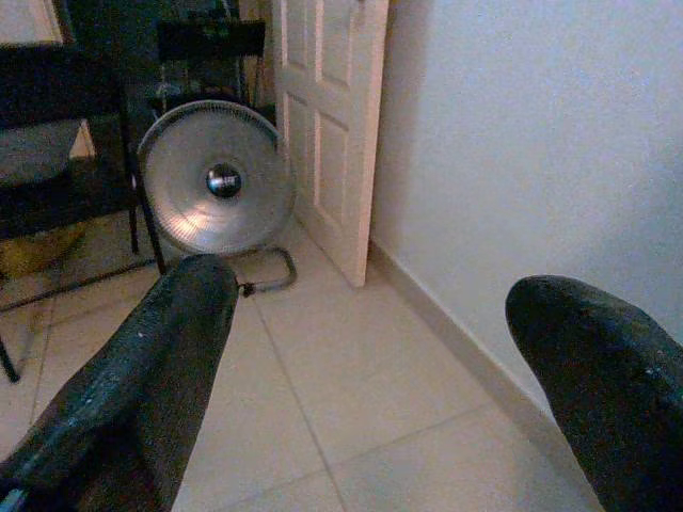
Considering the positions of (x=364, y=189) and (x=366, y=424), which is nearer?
(x=366, y=424)

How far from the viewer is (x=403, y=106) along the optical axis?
1062mm

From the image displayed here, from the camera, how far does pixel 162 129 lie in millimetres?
1099

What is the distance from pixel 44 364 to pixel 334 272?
2.508 feet

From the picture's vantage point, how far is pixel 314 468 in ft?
2.711

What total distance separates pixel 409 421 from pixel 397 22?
0.900 meters

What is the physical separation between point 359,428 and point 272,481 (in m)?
0.196

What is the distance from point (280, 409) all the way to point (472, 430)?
40.1cm

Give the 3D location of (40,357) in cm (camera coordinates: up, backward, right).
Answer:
(-25.2, -101.7, -70.6)

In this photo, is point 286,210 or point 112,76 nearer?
point 112,76

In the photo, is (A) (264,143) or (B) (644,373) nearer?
(B) (644,373)

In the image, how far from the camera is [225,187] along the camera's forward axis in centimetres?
111.7

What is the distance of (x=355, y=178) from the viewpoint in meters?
1.139

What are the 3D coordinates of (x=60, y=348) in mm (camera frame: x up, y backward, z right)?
(-236, -1046, -677)

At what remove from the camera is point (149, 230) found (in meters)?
1.055

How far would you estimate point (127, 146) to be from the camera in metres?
0.996

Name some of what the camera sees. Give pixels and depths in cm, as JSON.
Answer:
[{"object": "round fan", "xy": [217, 181], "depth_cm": 110.4}]

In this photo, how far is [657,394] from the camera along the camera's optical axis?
62 millimetres
